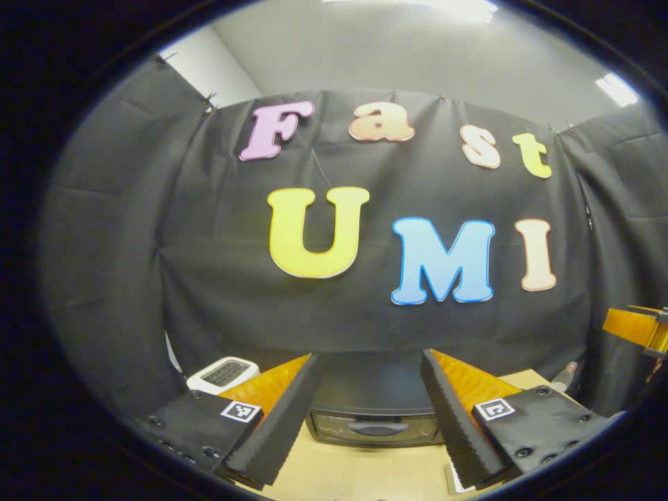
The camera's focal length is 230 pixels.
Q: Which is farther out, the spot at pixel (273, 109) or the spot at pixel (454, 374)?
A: The spot at pixel (273, 109).
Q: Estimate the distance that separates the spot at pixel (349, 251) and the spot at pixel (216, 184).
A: About 65 centimeters.
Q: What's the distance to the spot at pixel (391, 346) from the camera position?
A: About 68 centimeters.
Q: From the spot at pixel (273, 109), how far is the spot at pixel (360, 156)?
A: About 52 centimeters.
